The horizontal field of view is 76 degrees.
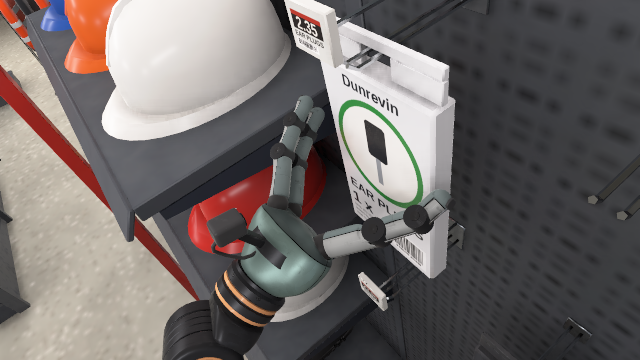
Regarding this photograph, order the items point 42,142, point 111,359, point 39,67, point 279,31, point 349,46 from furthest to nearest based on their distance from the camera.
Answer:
point 39,67
point 42,142
point 111,359
point 279,31
point 349,46

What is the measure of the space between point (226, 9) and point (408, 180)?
1.029 ft

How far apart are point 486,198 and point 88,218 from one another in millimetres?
3343

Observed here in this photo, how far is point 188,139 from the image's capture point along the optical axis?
50.3 centimetres

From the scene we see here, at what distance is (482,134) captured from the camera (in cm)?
42.2

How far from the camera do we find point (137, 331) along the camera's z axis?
242.3 cm

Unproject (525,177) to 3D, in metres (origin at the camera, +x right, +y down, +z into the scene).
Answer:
(0.205, -0.002, 0.407)

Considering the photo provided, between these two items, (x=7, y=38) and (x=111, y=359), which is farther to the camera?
(x=7, y=38)

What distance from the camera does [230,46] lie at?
498mm

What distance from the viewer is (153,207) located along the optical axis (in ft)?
1.49

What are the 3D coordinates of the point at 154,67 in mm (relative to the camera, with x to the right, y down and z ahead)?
(-196, -133, 483)

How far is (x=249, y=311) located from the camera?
338mm

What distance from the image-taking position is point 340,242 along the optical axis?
0.33m

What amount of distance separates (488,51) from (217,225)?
27.1cm

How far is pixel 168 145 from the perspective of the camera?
0.50 meters

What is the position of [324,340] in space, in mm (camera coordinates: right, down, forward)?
(10, 359, 913)

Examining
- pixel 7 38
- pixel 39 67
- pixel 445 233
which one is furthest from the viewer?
pixel 7 38

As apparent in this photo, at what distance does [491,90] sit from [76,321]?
2.92 metres

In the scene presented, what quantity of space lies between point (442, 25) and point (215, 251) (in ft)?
0.94

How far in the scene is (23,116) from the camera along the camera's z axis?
1.07 m

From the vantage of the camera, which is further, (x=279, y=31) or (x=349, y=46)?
(x=279, y=31)

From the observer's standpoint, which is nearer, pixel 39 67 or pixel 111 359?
pixel 111 359

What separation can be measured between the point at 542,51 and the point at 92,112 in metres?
0.57
